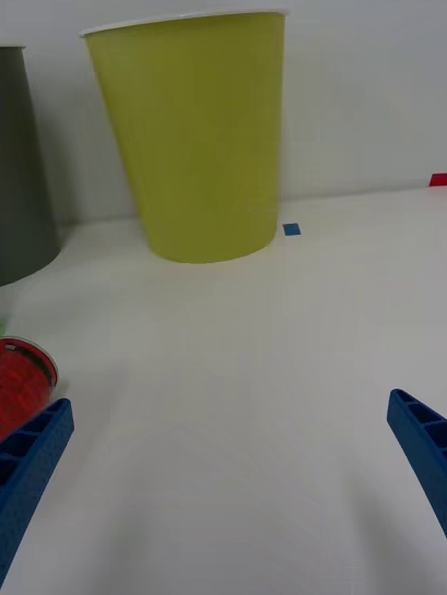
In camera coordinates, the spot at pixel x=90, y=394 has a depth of 30.3 cm.
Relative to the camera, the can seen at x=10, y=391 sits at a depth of 25.1 cm.
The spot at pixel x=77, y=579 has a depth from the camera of 19.7 cm.
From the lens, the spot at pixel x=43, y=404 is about 27.6 cm away.
